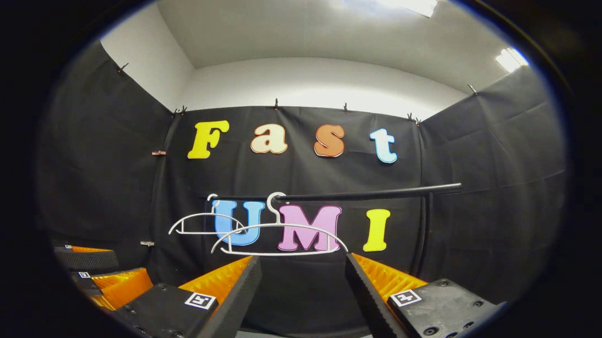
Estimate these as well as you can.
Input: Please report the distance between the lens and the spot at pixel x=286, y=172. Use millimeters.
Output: 1043 millimeters
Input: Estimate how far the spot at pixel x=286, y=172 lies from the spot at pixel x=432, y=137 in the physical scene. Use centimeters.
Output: 118.1 centimeters
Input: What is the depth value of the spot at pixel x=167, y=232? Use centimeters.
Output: 83.8 centimeters
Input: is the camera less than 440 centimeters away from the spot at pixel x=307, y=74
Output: Yes
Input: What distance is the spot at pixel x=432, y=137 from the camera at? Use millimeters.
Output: 1128 millimeters
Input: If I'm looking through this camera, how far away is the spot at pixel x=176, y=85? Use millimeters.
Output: 1546 millimeters
